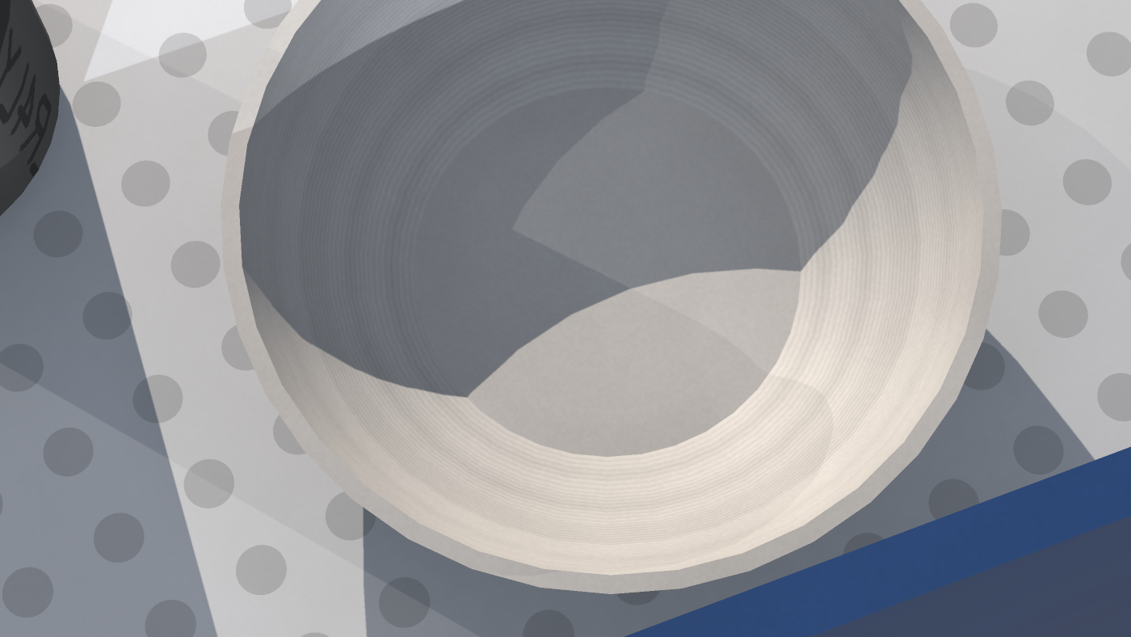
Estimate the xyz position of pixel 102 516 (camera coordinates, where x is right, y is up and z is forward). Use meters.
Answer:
(-0.079, -0.034, 0.452)

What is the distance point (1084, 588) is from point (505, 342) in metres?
0.15

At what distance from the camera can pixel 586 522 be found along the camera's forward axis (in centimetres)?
43.6

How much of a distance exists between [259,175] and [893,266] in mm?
108

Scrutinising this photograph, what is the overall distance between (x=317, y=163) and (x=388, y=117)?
1.7 centimetres

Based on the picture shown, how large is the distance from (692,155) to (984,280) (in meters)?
0.07

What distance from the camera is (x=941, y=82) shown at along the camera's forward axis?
437 mm

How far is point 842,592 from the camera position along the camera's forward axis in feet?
0.91

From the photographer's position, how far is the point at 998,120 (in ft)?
1.55

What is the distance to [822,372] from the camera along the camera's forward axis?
17.69 inches

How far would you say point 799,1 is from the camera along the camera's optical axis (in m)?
0.45

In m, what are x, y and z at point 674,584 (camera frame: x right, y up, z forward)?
(0.017, -0.041, 0.411)

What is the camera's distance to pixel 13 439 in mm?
456

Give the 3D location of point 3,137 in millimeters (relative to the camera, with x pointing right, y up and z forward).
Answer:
(-94, 30, 440)

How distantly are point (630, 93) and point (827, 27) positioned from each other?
38 millimetres

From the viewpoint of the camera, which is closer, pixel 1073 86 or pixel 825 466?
pixel 825 466

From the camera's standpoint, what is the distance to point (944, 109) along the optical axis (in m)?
0.44

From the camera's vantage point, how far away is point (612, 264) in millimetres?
461

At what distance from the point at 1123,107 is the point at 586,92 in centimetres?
9.7
